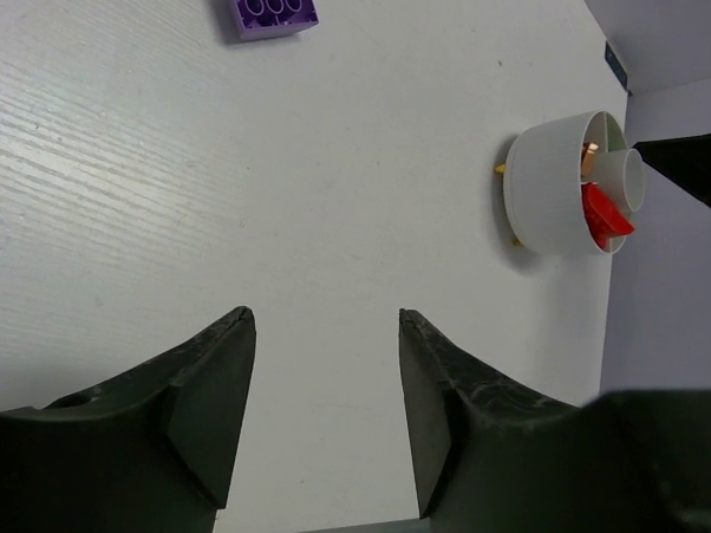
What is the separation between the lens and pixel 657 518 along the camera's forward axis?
3.4 cm

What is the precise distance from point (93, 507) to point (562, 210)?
0.46 metres

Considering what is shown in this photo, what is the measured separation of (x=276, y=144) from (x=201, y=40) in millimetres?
79

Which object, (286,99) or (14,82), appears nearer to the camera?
(14,82)

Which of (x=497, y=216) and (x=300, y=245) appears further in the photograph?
(x=497, y=216)

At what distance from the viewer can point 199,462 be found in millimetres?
94

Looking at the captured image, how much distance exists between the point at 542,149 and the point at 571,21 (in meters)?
0.31

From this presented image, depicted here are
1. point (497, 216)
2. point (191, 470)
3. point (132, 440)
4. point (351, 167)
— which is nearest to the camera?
point (132, 440)

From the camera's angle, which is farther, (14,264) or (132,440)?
(14,264)

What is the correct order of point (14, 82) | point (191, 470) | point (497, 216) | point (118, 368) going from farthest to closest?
1. point (497, 216)
2. point (118, 368)
3. point (14, 82)
4. point (191, 470)

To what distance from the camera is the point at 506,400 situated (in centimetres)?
7.7

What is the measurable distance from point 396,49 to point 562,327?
1.404 ft

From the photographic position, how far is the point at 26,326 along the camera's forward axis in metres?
0.22

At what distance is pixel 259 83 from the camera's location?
1.019ft

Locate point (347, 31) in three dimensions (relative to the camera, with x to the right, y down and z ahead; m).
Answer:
(-0.006, -0.186, 0.365)

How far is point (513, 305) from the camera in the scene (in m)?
0.54

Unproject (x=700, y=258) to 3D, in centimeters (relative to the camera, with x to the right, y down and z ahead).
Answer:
(52.9, -1.3, 71.7)

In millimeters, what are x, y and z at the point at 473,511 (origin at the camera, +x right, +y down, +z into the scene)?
(18, 38, 72)

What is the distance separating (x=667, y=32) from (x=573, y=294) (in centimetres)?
43.4

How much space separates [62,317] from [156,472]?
0.20 m

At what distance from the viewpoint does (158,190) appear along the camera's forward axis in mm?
266

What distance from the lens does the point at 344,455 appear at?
36.3cm

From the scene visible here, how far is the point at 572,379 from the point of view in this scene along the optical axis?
64.8cm
